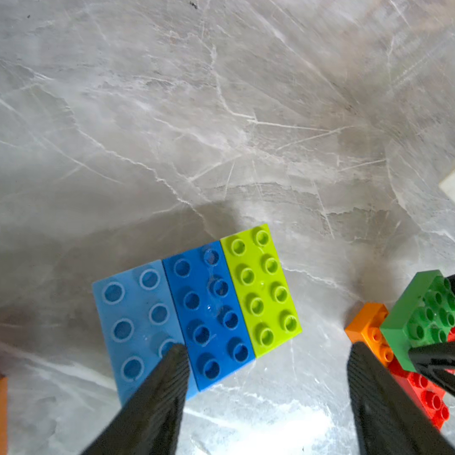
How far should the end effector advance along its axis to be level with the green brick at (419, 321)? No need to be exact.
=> 7 centimetres along the approach axis.
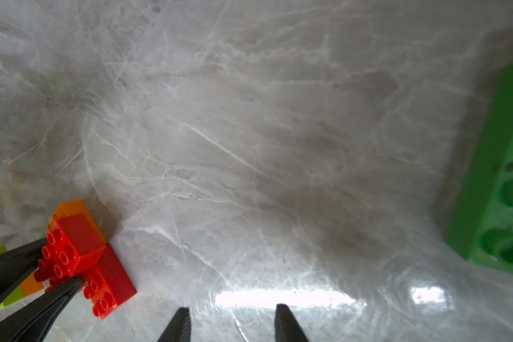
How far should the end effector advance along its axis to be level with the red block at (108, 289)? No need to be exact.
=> 6 centimetres along the approach axis.
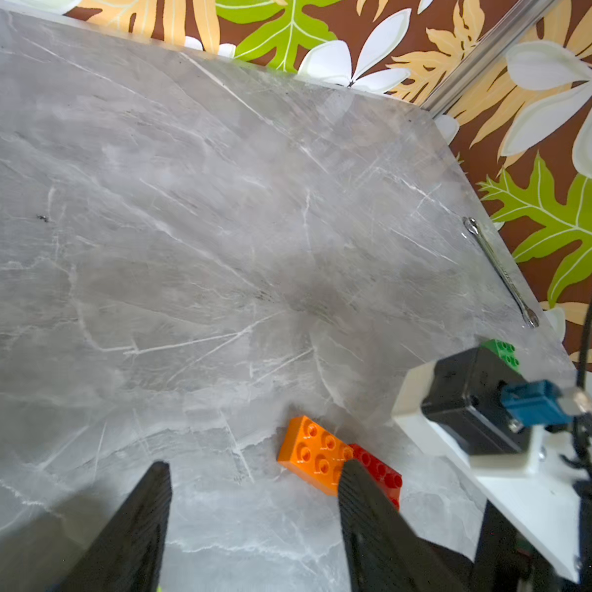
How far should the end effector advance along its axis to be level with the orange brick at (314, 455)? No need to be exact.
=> 10 centimetres along the approach axis.
